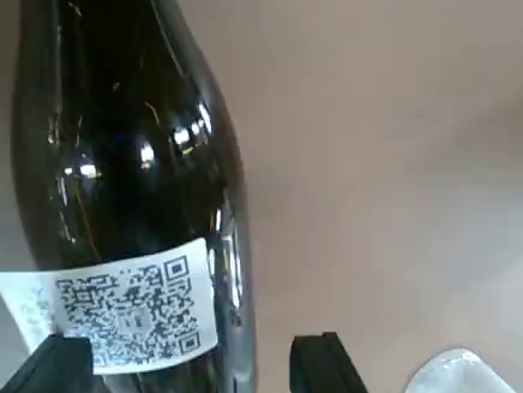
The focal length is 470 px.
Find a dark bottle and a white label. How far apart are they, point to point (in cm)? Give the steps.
Dark bottle: at (126, 179), depth ≈ 14.5 cm
White label: at (115, 309), depth ≈ 15.3 cm
Offset in the image plane ≈ 4.3 cm
Depth offset = 15.3 - 14.5 = 0.8 cm
Total distance = √(offset in the image plane² + depth offset²) = √(4.3² + 0.8²) = 4.4 cm
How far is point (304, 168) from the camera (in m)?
0.27
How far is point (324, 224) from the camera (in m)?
0.29
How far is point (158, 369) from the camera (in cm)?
16.9
